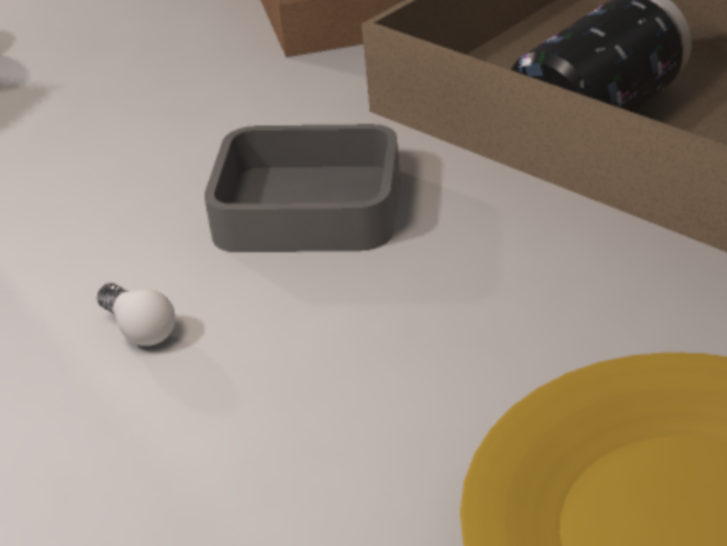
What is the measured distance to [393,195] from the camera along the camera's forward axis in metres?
0.87

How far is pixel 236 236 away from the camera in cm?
86.1

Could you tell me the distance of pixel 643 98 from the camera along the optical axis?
932mm

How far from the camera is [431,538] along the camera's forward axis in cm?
65.5

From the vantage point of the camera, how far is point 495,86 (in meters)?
0.90

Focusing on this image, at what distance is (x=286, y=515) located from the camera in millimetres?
677

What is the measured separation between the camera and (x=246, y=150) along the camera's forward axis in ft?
3.07

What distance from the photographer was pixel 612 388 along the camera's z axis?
708 mm

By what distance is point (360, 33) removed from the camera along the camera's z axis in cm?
109.0
